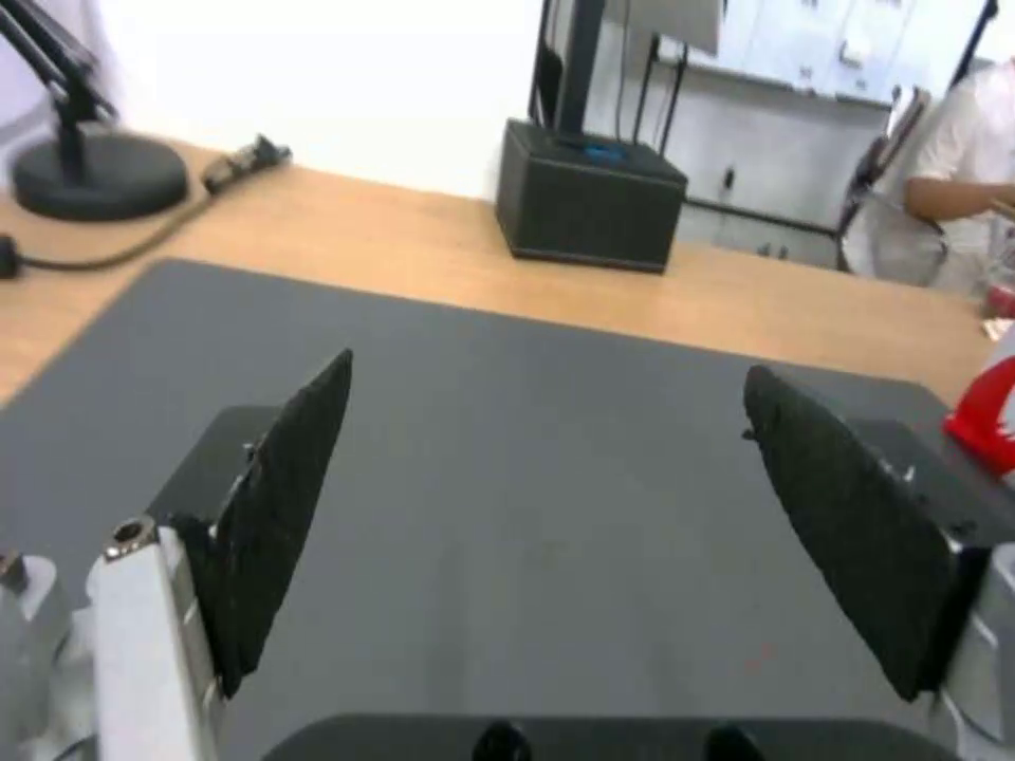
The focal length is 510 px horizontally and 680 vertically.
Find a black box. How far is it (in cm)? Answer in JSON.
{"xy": [583, 199], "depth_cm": 58.5}
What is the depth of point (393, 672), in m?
0.24
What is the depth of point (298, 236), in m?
0.54
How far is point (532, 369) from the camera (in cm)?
44.2
